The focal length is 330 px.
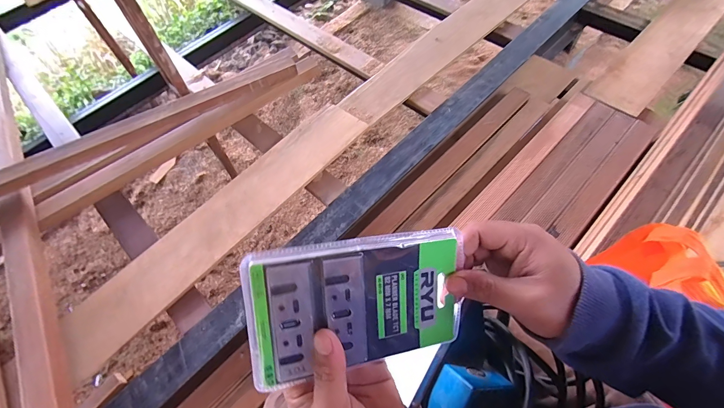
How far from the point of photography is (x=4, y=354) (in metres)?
0.82

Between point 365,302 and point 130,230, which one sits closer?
point 365,302

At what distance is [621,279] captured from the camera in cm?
25.3

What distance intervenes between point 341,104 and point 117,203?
81.8 cm

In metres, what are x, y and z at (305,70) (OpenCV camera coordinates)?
(-0.217, -0.512, 1.271)

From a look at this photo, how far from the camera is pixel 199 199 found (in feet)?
7.14

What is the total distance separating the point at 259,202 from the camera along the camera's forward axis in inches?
39.17

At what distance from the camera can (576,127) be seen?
43.68 inches

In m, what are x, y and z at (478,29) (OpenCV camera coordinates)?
(0.474, -0.712, 1.345)

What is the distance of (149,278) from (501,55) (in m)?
1.42

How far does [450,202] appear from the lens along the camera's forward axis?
1.05 m

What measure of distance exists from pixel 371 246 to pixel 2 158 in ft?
5.15

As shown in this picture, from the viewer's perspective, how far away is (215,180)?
2.25 metres

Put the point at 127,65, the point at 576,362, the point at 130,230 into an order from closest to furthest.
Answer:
the point at 576,362, the point at 130,230, the point at 127,65

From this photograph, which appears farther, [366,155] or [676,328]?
[366,155]

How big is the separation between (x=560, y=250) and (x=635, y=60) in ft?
5.01

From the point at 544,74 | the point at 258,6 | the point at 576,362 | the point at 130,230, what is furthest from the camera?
the point at 258,6

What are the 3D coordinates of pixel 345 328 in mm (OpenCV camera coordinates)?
(-11, 89, 236)

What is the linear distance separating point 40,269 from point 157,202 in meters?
1.44

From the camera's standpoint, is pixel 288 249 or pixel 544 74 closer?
pixel 288 249

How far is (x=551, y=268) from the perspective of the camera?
0.758ft

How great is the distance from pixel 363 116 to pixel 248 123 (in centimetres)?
42.7

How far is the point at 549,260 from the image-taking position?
0.23 metres
